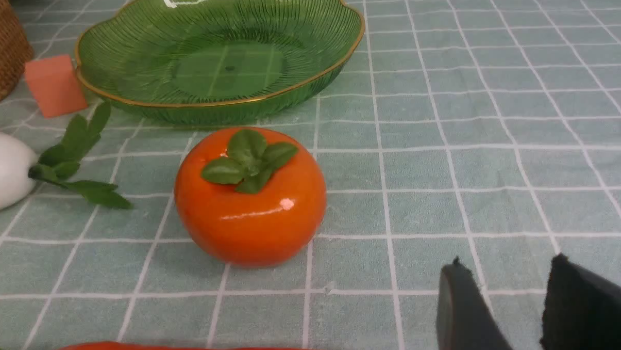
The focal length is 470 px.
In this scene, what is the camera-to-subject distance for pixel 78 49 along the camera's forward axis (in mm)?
399

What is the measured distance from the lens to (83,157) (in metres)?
0.369

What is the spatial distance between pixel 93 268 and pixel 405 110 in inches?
10.09

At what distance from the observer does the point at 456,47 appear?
46.0 centimetres

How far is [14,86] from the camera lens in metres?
0.462

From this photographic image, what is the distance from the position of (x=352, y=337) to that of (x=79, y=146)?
244 millimetres

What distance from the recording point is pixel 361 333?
241mm

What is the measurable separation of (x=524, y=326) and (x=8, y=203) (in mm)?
330

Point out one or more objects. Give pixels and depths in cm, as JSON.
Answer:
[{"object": "persimmon", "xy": [249, 208], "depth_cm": 24.0}]

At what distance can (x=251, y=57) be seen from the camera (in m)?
0.471

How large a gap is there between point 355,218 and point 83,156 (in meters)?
0.219

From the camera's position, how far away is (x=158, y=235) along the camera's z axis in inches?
11.96

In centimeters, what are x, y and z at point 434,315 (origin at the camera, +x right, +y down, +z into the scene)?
(6.6, 7.4, 24.4)

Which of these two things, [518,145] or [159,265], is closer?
[159,265]

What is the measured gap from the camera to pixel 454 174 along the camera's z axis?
323 millimetres

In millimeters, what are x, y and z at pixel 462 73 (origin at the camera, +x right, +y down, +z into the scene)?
(137, -91, 421)

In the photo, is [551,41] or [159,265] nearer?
[159,265]

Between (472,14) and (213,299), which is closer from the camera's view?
(213,299)
